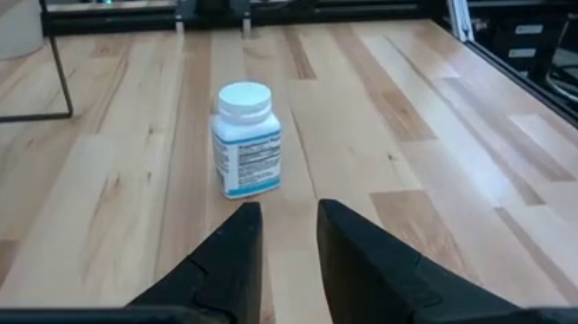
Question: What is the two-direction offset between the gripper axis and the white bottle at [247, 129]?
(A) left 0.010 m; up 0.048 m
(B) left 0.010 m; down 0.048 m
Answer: B

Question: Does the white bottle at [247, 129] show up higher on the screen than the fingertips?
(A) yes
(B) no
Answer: A

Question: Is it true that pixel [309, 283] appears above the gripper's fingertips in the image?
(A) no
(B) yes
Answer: A

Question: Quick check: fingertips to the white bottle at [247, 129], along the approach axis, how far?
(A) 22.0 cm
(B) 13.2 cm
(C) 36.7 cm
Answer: A

